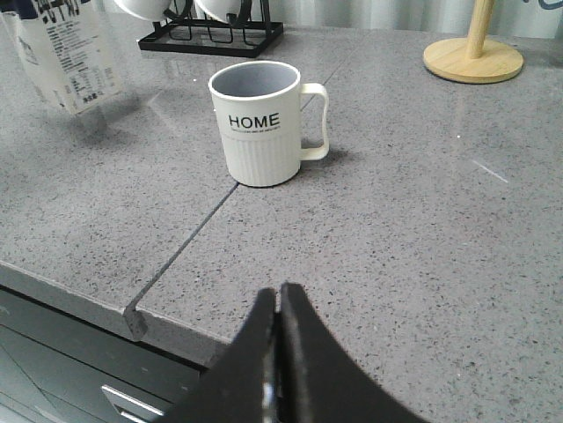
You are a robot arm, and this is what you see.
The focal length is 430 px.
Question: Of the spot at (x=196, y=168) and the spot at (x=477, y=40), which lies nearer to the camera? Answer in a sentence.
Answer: Looking at the spot at (x=196, y=168) and the spot at (x=477, y=40), the camera sits closer to the spot at (x=196, y=168).

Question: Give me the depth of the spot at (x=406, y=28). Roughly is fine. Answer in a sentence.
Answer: From the viewpoint of this photo, the spot at (x=406, y=28) is 747 mm away.

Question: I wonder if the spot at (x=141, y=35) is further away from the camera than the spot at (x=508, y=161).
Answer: Yes

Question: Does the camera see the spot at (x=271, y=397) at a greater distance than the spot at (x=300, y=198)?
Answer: No

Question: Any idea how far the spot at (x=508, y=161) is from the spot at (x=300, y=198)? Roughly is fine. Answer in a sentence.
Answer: Measured point to point, the spot at (x=508, y=161) and the spot at (x=300, y=198) are 206 mm apart.

